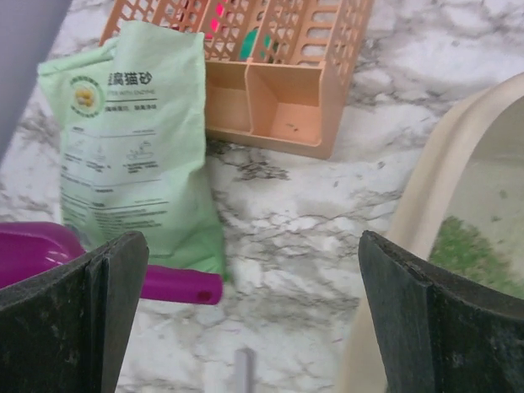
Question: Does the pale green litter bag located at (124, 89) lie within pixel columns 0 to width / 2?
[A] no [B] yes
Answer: B

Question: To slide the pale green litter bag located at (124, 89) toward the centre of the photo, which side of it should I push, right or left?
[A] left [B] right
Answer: A

